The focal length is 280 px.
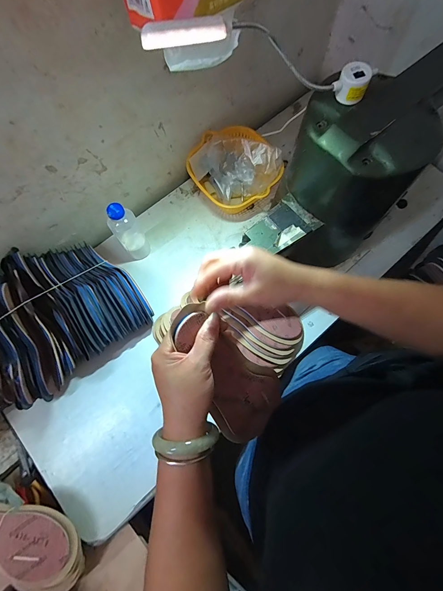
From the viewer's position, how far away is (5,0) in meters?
0.327

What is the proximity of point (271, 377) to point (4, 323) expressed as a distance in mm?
496

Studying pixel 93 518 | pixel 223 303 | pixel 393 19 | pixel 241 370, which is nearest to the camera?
pixel 223 303

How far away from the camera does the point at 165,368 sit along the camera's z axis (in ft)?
0.948

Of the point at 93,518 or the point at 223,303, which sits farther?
the point at 93,518

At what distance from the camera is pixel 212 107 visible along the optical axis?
660mm

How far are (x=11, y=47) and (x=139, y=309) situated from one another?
42.5 cm

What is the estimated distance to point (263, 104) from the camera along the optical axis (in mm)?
745

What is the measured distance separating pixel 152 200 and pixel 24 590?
81.5cm

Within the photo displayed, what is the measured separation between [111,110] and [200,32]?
30.6 cm

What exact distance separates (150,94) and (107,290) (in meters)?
0.381

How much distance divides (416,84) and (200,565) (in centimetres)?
69.7

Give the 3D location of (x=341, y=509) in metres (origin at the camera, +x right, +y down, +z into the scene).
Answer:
(0.142, 0.253, 0.333)

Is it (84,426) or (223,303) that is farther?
(84,426)

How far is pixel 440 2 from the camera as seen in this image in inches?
21.23

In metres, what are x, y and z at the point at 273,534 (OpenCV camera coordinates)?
(0.061, 0.277, 0.327)

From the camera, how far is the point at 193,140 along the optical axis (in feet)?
2.247

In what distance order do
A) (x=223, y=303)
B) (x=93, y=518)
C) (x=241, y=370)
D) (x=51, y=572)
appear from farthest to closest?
1. (x=93, y=518)
2. (x=51, y=572)
3. (x=241, y=370)
4. (x=223, y=303)

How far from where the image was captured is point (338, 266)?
0.671m

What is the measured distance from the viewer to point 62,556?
48.5 cm

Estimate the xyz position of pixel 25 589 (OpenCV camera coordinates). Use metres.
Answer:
(-0.335, 0.503, 0.483)

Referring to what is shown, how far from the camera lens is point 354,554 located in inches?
12.12

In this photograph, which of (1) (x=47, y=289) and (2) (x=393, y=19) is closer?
(1) (x=47, y=289)
